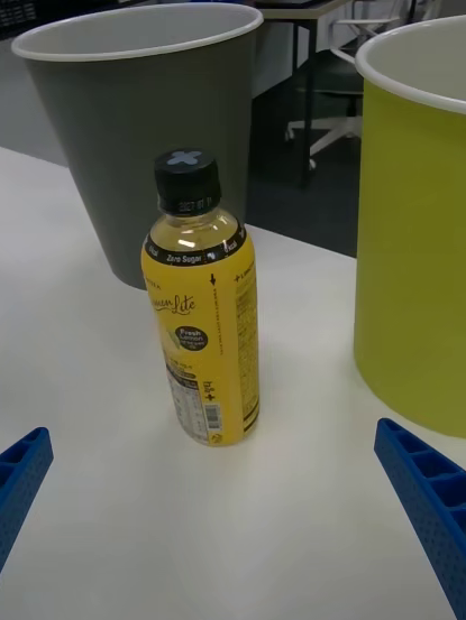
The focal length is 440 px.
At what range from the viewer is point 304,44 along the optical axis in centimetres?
329.2

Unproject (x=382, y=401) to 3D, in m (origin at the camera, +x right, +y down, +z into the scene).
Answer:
(0.115, 0.071, 0.346)

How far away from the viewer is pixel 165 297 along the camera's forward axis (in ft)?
0.753

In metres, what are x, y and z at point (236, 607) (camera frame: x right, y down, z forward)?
(0.002, 0.169, 0.249)

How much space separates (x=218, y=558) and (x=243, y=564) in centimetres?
1.5

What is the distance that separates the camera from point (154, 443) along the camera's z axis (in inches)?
12.99

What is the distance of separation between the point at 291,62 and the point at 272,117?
0.763 metres

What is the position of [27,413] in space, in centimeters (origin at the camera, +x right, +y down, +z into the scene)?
(-16.9, 8.5, 35.5)

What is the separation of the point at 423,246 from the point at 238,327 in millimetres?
108

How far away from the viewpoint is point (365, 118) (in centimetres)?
24.7

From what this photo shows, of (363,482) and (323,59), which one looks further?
(323,59)

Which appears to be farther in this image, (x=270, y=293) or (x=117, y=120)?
(x=270, y=293)

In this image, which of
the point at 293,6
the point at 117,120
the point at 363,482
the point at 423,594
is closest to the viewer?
the point at 423,594

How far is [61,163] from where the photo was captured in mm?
1929

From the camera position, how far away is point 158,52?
29.1 cm

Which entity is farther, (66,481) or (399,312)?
(66,481)

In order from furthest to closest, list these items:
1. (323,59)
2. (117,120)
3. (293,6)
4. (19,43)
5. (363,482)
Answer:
(323,59)
(293,6)
(19,43)
(117,120)
(363,482)

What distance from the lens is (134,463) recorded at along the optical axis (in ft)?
1.045

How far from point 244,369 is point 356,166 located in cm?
220.8

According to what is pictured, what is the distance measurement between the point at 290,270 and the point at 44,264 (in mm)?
288

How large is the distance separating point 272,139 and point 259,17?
7.631 ft

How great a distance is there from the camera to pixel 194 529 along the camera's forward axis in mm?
282

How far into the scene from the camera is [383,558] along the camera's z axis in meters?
0.265
